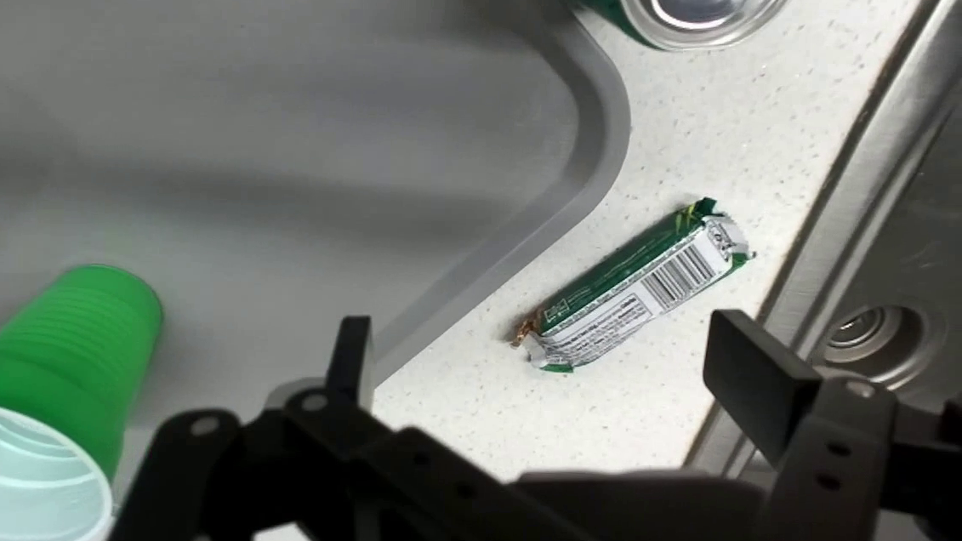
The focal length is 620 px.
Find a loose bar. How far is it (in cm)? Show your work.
Pixel: (634, 287)
Endpoints: (527, 354), (734, 221)
Span in pixels = √((734 - 527)² + (354 - 221)²) = 246 px
Physical span ≈ 13.3 cm
Distance from the camera = focal length · physical span / span in pixels = 620 · 13.3 / 246 = 33.5 cm
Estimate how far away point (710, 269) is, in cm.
32.0
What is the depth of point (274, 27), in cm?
27.1
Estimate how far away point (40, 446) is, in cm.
30.0
